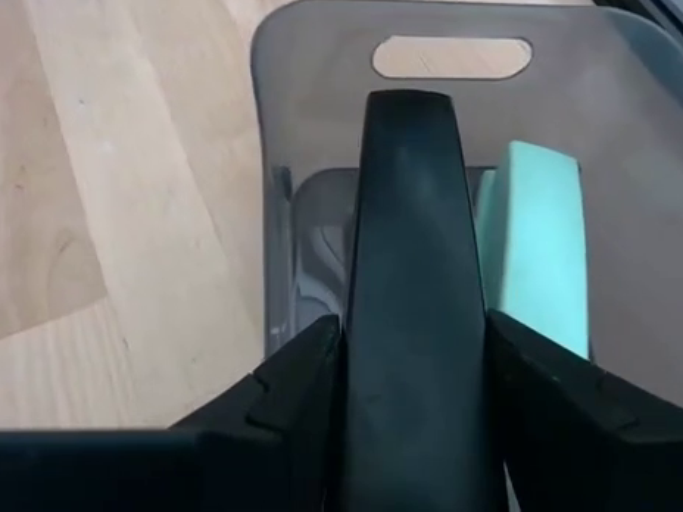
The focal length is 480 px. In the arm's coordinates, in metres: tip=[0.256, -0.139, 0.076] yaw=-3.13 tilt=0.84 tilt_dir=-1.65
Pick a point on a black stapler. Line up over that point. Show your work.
Black stapler: pixel (420, 290)
Where the gripper would land: (407, 332)
Gap right in the picture ≈ 0.001 m
Gap up in the picture ≈ 0.006 m
Picture right, in the arm's axes = (cos(yaw), sin(yaw)) = (cos(-3.13), sin(-3.13)) = (-1.000, -0.012)
Picture up, in the arm's axes = (-sin(yaw), cos(yaw)) = (0.012, -1.000)
Move = gap right · picture right + gap up · picture up = 0.001 · (-1.000, -0.012) + 0.006 · (0.012, -1.000) = (-0.001, -0.006) m
Target = tip + move = (0.256, -0.139) + (-0.001, -0.006) = (0.255, -0.145) m
Length of the move = √((-0.001)² + (-0.006)²) = 0.006 m
Lined up to begin with (within 0.02 m)? 0.006 < 0.02, so yes
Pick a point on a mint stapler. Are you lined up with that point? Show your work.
Mint stapler: pixel (535, 234)
Where the gripper would land: (407, 332)
Gap right in the picture ≈ 0.048 m
Gap up in the picture ≈ 0.042 m
Picture right, in the arm's axes = (cos(yaw), sin(yaw)) = (cos(-3.13), sin(-3.13)) = (-1.000, -0.012)
Picture up, in the arm's axes = (-sin(yaw), cos(yaw)) = (0.012, -1.000)
Move = gap right · picture right + gap up · picture up = 0.048 · (-1.000, -0.012) + 0.042 · (0.012, -1.000) = (-0.047, -0.043) m
Target = tip + move = (0.256, -0.139) + (-0.047, -0.043) = (0.209, -0.182) m
Length of the move = √((-0.047)² + (-0.043)²) = 0.064 m
Lined up (within 0.02 m)? 0.064 ≥ 0.02, so no
